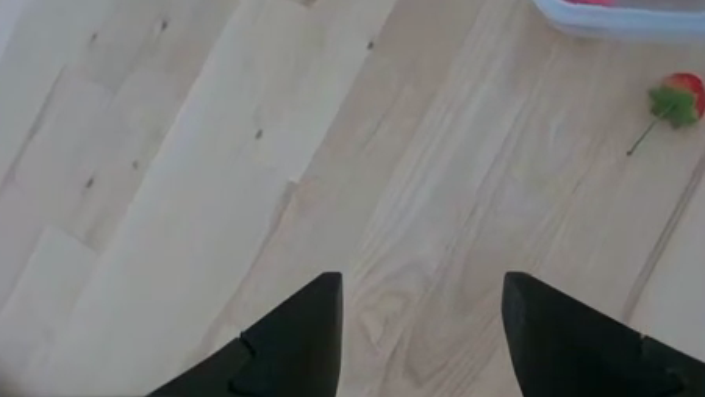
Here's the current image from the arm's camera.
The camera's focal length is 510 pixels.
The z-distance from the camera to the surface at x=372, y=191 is 0.288 meters.
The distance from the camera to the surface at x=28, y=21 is 0.359 meters.
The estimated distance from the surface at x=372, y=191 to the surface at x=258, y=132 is 0.080 meters.
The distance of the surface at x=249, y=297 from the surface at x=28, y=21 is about 0.249 meters.
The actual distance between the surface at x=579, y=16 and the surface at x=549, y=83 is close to 0.052 meters.
